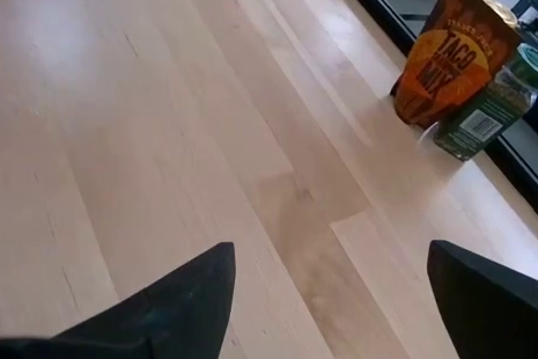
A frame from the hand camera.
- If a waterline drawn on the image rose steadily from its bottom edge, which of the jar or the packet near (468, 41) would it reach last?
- The packet.
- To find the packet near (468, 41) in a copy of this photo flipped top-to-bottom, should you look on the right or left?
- Right.
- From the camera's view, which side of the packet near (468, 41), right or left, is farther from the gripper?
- Right.
